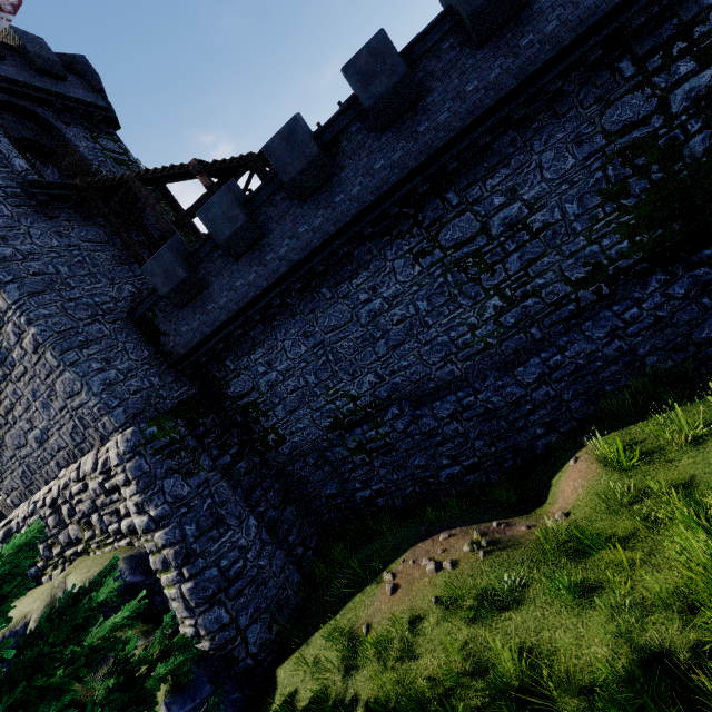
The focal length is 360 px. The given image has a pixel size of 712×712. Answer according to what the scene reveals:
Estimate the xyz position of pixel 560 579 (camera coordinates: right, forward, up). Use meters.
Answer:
(3.80, 6.63, -4.16)

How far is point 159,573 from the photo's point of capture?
10.9 meters

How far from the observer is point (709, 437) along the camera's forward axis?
7270 mm

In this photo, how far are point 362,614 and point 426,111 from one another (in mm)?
13394

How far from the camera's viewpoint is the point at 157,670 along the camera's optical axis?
18.5 ft

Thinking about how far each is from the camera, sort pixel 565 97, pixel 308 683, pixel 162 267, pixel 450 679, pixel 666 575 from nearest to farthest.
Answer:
pixel 666 575, pixel 450 679, pixel 308 683, pixel 565 97, pixel 162 267

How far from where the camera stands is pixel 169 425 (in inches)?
474

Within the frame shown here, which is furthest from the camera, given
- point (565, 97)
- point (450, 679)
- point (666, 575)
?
point (565, 97)

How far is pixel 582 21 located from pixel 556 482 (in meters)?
11.5

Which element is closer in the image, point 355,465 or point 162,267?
point 162,267

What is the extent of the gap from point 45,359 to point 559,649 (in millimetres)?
15396

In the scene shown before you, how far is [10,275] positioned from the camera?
441 inches

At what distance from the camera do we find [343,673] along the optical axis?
8.03m

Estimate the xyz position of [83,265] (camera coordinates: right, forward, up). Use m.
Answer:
(-10.21, 13.37, 3.40)

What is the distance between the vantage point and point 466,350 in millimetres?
12086

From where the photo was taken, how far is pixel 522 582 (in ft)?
22.6

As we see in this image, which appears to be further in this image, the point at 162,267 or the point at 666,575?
the point at 162,267

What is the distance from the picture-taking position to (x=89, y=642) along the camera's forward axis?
18.5 feet

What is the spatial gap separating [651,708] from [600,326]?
8.90 metres

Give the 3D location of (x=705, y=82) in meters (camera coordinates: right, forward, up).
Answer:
(8.68, 8.83, 6.77)

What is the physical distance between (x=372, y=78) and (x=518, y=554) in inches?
477

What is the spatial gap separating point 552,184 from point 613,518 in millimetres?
8695

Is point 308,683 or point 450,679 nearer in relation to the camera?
point 450,679
